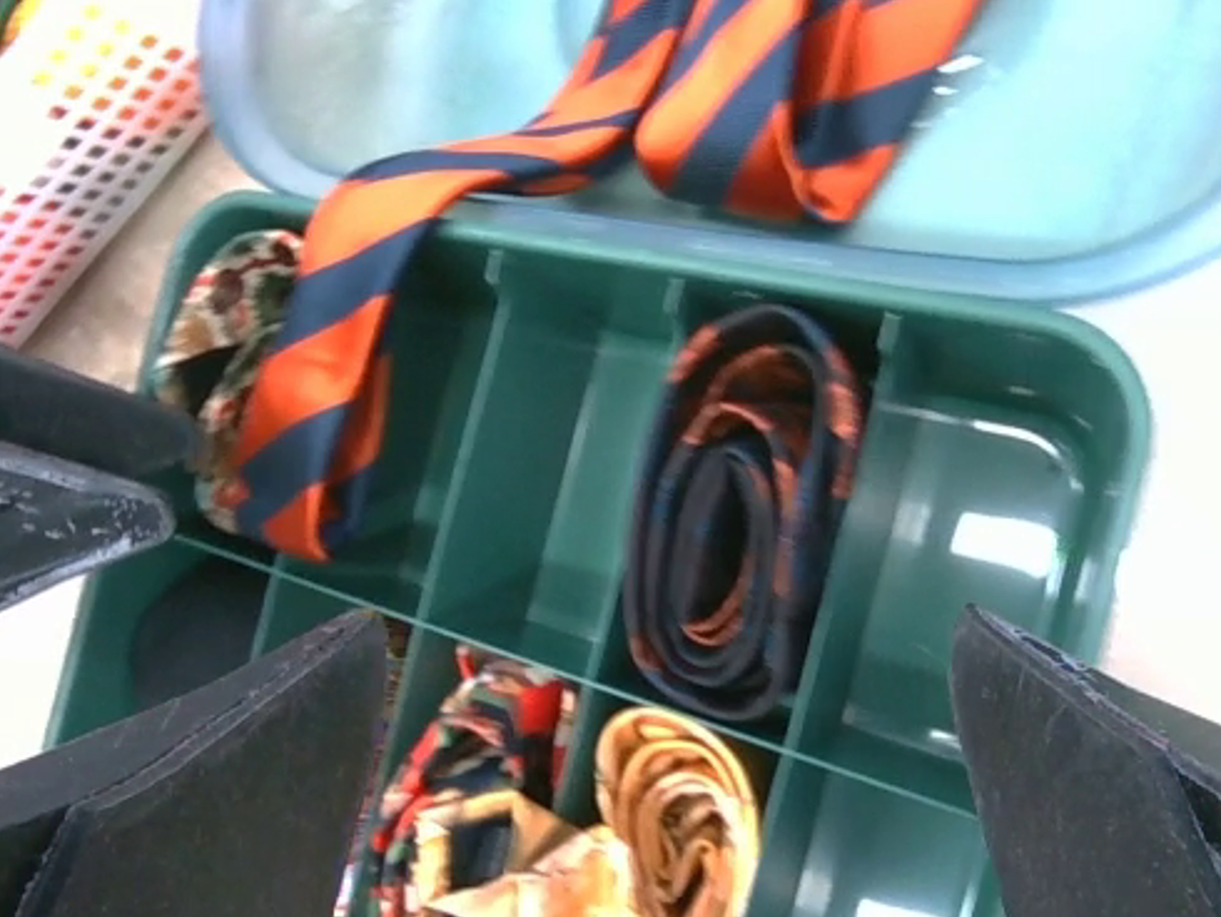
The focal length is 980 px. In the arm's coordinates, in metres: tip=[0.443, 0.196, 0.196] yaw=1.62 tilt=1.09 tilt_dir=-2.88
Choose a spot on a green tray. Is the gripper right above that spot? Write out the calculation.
Green tray: pixel (534, 342)
Spot straight below the gripper: (830, 651)
Offset right in the image ≈ -0.094 m
Offset up in the image ≈ 0.099 m
Image right, in the arm's axes = (cos(yaw), sin(yaw)) = (cos(1.62), sin(1.62)) = (-0.049, 0.999)
Image up, in the arm's axes = (-sin(yaw), cos(yaw)) = (-0.999, -0.049)
Move = offset right × image right + offset up × image up = -0.094 × (-0.049, 0.999) + 0.099 × (-0.999, -0.049) = (-0.094, -0.099) m
Goal = tip + move = (0.443, 0.196) + (-0.094, -0.099) = (0.349, 0.097) m
Distance to move = √((-0.094)² + (-0.099)²) = 0.137 m
Lined up (within 0.02 m)? 0.137 ≥ 0.02, so no
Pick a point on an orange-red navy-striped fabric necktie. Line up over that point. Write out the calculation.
Orange-red navy-striped fabric necktie: pixel (771, 38)
Spot straight below the gripper: (830, 651)
Offset right in the image ≈ -0.014 m
Offset up in the image ≈ 0.186 m
Image right, in the arm's axes = (cos(yaw), sin(yaw)) = (cos(1.62), sin(1.62)) = (-0.049, 0.999)
Image up, in the arm's axes = (-sin(yaw), cos(yaw)) = (-0.999, -0.049)
Move = offset right × image right + offset up × image up = -0.014 × (-0.049, 0.999) + 0.186 × (-0.999, -0.049) = (-0.185, -0.023) m
Goal = tip + move = (0.443, 0.196) + (-0.185, -0.023) = (0.258, 0.173) m
Distance to move = √((-0.185)² + (-0.023)²) = 0.186 m
Already lined up (within 0.02 m)? 0.186 ≥ 0.02, so no
